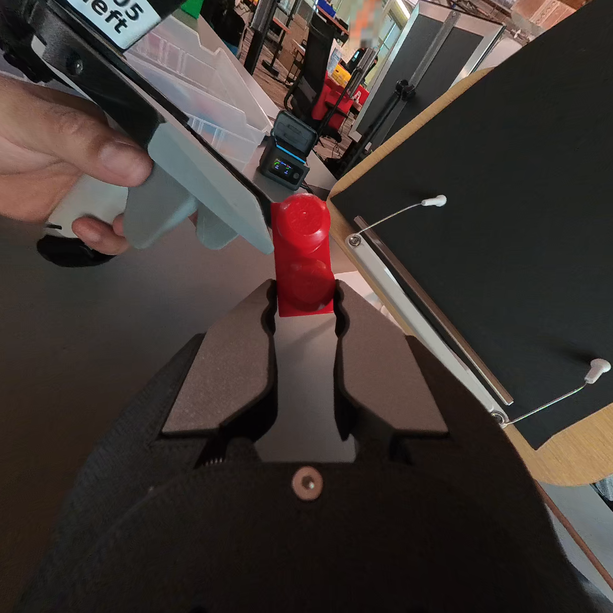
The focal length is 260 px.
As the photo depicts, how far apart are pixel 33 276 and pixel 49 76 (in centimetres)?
11.6

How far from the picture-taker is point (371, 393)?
0.072m

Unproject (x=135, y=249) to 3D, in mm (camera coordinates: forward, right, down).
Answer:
(221, -147, -49)

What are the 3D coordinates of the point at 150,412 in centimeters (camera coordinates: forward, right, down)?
(6.6, -4.0, 2.7)

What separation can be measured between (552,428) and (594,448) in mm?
29

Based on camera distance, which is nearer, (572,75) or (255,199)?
(255,199)

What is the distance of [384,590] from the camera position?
1.50 inches

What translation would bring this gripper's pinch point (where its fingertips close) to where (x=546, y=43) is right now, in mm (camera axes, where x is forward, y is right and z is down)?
(92, 229, -235)

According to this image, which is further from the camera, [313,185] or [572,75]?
[313,185]

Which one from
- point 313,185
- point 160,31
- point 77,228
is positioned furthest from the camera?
point 313,185

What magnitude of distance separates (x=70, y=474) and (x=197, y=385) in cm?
11.7

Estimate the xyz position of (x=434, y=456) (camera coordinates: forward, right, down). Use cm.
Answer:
(5.8, 2.9, 3.4)

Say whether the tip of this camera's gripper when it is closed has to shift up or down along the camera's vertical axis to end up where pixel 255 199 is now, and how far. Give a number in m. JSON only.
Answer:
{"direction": "up", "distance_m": 0.035}

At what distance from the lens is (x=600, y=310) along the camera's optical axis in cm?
20.6

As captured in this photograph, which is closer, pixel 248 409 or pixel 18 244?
pixel 248 409

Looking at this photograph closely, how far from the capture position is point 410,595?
0.038 metres

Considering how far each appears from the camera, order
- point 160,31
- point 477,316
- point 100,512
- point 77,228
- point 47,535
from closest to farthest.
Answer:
point 100,512
point 47,535
point 77,228
point 477,316
point 160,31

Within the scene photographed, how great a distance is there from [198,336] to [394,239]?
22.1cm

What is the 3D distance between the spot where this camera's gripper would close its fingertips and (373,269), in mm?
111

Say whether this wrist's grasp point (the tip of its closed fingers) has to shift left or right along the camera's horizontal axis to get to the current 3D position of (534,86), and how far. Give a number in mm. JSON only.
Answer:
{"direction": "right", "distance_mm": 215}

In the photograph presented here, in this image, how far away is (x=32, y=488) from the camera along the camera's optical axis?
0.389 ft

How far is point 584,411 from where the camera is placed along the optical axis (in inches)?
7.90

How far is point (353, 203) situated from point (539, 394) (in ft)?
0.778

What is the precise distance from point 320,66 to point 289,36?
4110 mm

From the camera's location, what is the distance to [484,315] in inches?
8.95

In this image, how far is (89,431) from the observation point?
14.0 centimetres

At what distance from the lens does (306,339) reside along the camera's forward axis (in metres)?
0.269
